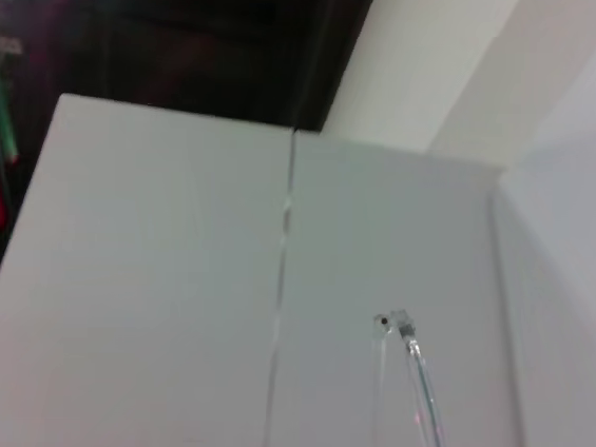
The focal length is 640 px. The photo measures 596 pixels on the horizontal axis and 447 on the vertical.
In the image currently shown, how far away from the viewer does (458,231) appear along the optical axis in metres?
1.05

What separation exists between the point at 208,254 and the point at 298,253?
5.29 inches

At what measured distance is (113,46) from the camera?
3.07 m

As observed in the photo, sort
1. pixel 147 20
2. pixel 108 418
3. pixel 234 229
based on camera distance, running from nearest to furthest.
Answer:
1. pixel 108 418
2. pixel 234 229
3. pixel 147 20

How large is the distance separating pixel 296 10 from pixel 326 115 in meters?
0.53

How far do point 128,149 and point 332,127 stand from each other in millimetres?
2004

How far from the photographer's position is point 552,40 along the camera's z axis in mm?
1192

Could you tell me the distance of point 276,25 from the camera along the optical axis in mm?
2916

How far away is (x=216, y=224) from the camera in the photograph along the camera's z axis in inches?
37.08

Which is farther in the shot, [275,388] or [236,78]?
[236,78]

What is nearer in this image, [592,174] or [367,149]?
[592,174]

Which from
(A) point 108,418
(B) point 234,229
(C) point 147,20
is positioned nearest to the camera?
(A) point 108,418

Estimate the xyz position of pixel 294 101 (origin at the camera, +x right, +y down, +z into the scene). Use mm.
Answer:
(-16, -605, 3167)

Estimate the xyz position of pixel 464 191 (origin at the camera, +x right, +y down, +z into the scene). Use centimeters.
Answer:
(28.3, -5.5, 109.3)

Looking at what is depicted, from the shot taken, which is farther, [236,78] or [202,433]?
[236,78]

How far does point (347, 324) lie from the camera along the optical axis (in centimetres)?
91.8

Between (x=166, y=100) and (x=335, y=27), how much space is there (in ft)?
3.62

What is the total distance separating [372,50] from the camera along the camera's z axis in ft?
7.93

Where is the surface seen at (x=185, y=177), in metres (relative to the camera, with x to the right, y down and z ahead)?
(-0.171, -0.070, 0.967)

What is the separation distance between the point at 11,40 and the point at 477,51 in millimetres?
2428

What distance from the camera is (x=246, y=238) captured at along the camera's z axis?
3.090 feet

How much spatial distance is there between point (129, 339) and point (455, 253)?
20.46 inches

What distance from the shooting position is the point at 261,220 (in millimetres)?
963
